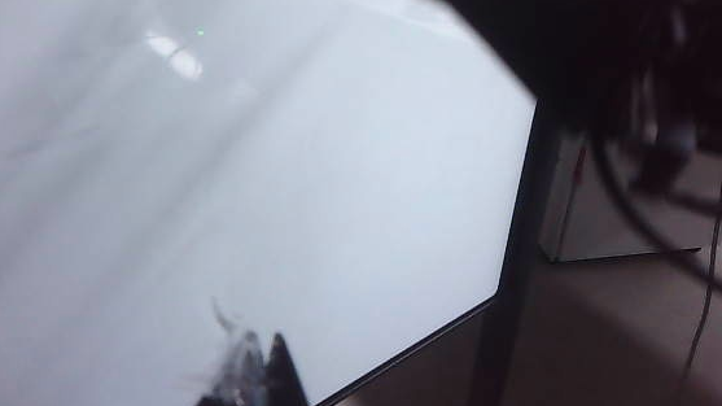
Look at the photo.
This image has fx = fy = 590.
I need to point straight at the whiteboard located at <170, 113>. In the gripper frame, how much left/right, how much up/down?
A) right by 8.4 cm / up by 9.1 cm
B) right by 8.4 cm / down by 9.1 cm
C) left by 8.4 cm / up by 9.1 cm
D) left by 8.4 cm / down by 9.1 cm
D) left by 8.4 cm / down by 9.1 cm
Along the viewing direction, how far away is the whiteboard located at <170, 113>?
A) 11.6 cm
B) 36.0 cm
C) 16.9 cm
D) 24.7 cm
B) 36.0 cm
